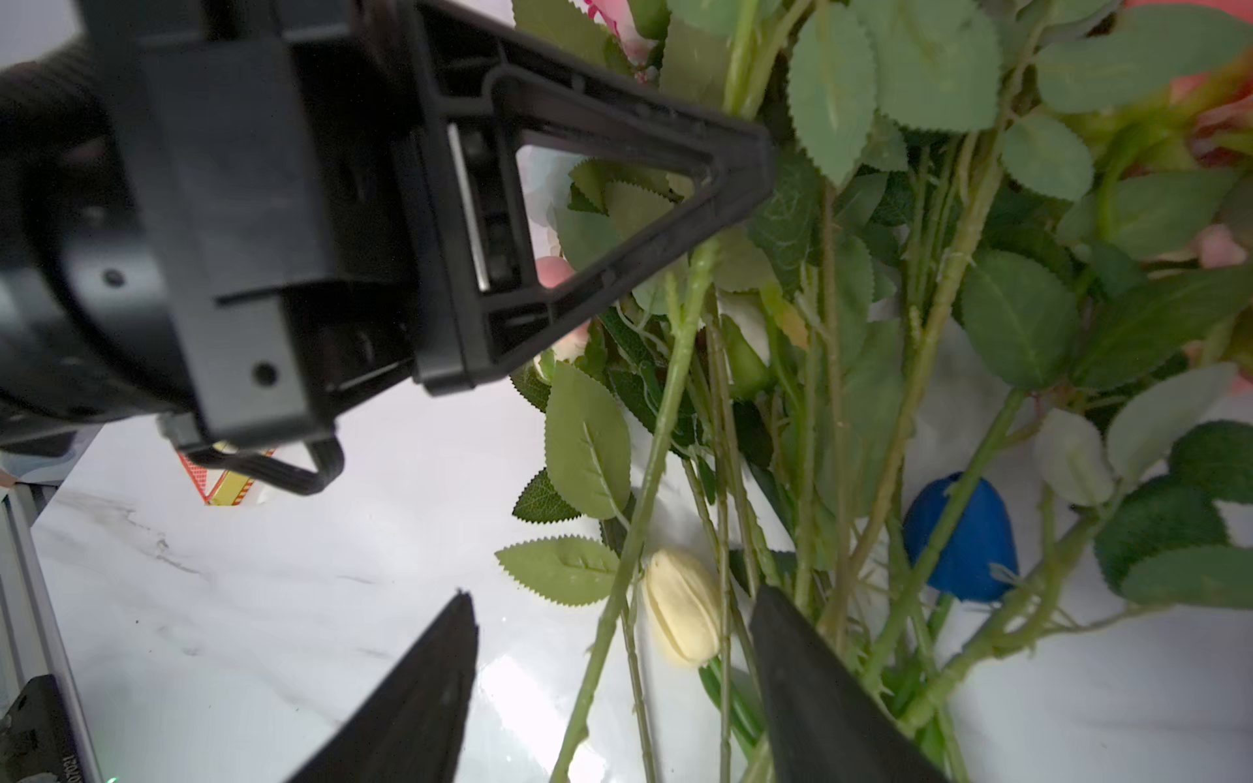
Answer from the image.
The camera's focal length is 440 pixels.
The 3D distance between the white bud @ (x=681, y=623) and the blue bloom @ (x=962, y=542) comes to 10.5 centimeters.
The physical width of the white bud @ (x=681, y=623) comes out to 3.0 centimeters.
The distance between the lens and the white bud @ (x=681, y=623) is 17.6 centimeters.
